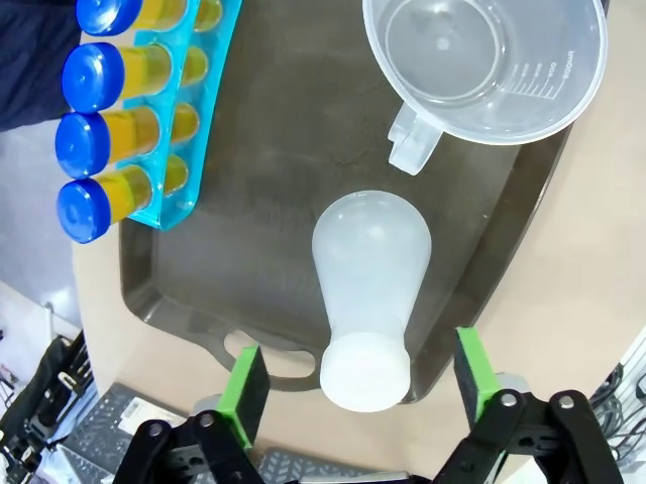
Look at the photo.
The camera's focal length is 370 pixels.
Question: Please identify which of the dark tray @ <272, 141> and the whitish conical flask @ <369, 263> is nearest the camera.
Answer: the whitish conical flask

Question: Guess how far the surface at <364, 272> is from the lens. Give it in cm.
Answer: 18.6 centimeters

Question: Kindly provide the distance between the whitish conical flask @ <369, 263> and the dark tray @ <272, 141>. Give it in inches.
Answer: 4.5 inches

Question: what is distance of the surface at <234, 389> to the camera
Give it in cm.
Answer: 11.3 centimeters

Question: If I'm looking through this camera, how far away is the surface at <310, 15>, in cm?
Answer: 20.3 centimeters

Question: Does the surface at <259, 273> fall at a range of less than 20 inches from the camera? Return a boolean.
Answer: true

